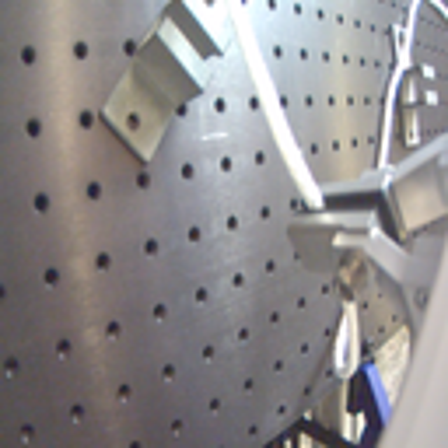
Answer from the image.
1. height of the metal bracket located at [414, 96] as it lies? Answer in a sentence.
It's 29 mm tall.
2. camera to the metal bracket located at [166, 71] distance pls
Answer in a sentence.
It's about 162 mm away.
